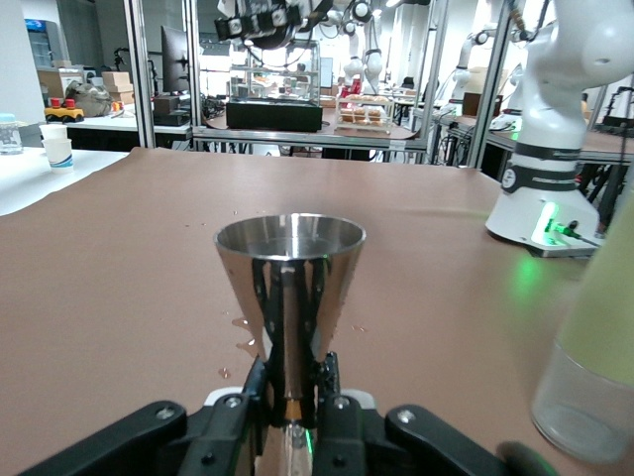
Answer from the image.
Estimate the distance from the camera to the spot at pixel [292, 177]. In mm, please.
about 1116 mm
Give me the range from the camera to the spot at pixel [119, 378]. In mm, please.
about 368 mm
How much farther into the scene does the spot at pixel [167, 58] lie than the spot at pixel [34, 357], in mm?
about 1640 mm
Need to know the nearer one: the spot at pixel [118, 260] or the spot at pixel [198, 340].
the spot at pixel [198, 340]
